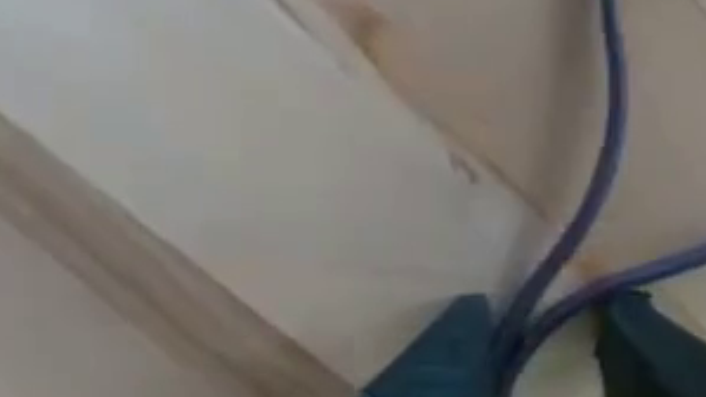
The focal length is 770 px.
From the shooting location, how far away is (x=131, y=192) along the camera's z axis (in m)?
0.110

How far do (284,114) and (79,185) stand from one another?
3.0cm

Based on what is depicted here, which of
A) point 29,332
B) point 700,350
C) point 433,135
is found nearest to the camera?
point 700,350

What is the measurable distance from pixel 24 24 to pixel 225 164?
0.096 ft

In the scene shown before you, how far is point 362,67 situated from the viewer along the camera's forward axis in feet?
0.319

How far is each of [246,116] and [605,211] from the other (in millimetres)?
49

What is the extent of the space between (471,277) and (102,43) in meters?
0.056

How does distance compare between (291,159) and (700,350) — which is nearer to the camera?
(700,350)

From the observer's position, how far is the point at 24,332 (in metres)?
0.122

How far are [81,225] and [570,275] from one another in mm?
68

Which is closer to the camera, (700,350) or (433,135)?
(700,350)

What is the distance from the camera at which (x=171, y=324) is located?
0.118 m

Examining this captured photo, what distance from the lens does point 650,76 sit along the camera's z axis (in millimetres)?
91

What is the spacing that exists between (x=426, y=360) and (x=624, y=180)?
38mm

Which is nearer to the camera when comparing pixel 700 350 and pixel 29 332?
pixel 700 350

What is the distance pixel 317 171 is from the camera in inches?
4.09

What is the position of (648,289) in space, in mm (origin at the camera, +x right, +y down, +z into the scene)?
(42, 13, 103)

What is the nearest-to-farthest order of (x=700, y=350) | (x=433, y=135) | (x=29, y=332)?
(x=700, y=350) → (x=433, y=135) → (x=29, y=332)

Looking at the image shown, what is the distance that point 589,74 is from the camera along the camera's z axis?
0.304 ft

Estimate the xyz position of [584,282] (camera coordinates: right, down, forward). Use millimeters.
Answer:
(33, 12, 104)

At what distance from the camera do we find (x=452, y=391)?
0.073 metres

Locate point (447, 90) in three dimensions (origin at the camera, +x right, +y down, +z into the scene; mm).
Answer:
(12, -14, 97)

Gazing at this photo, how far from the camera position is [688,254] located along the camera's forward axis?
100 millimetres
